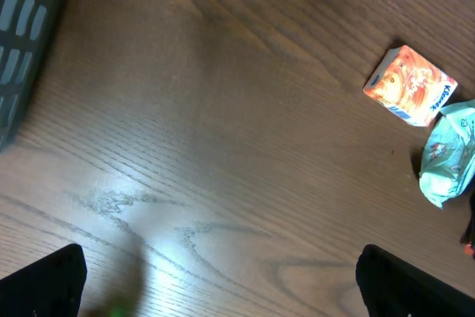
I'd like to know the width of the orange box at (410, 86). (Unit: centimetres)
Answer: Approximately 7.4 centimetres
